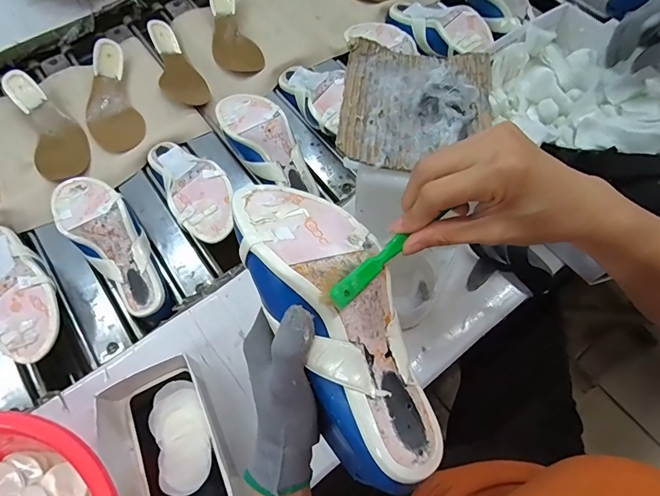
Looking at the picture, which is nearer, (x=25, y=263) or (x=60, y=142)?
(x=25, y=263)

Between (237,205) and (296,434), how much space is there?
0.539ft

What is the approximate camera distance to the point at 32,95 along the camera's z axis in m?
0.692

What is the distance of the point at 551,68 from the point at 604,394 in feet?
3.449

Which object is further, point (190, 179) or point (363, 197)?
point (190, 179)

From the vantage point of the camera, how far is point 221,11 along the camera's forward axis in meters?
0.786

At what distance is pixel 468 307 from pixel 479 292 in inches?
0.95

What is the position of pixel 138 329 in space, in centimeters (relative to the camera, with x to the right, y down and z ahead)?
(-26.2, 11.1, 55.2)

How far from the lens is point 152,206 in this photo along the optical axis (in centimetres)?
62.3

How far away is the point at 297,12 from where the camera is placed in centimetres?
83.0

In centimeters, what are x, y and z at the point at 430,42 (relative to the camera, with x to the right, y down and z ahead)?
(18.2, -37.3, 73.1)

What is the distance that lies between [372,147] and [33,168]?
0.582m

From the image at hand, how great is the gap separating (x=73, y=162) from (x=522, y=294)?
0.709 m

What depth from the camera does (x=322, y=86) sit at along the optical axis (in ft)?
2.091

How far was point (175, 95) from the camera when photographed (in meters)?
0.711

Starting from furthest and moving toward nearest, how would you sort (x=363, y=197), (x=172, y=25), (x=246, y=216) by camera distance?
(x=172, y=25)
(x=363, y=197)
(x=246, y=216)

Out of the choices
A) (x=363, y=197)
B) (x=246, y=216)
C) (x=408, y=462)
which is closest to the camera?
(x=408, y=462)

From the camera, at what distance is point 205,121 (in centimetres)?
70.0

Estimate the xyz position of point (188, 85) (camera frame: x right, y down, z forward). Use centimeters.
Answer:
(-26.0, -29.7, 74.0)

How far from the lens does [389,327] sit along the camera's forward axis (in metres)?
0.281

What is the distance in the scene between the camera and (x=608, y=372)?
1.204 metres

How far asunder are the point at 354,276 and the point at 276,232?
0.207 feet

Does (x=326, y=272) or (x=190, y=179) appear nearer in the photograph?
(x=326, y=272)
